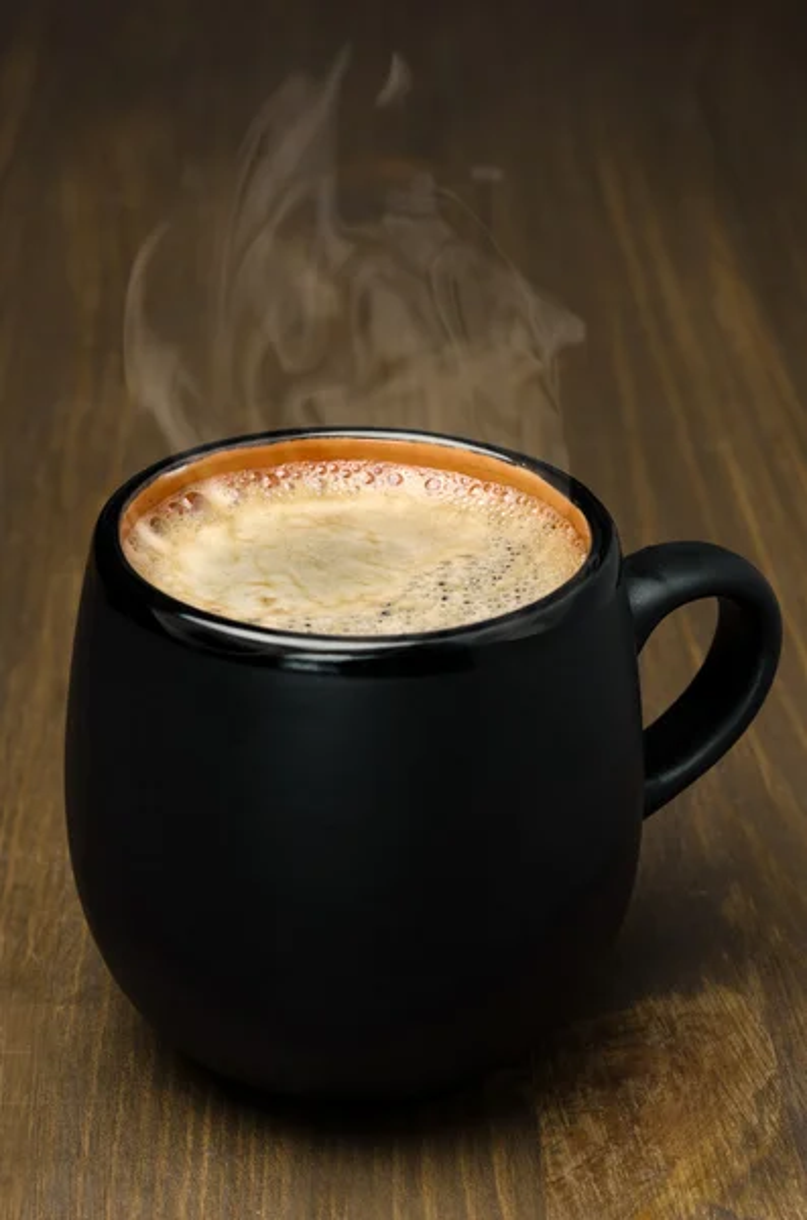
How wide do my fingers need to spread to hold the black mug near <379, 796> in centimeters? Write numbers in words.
twelve centimetres

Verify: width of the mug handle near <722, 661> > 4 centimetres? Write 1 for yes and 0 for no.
0

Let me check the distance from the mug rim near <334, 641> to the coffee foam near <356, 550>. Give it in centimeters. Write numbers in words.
six centimetres

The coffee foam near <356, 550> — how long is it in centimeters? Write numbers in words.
eight centimetres

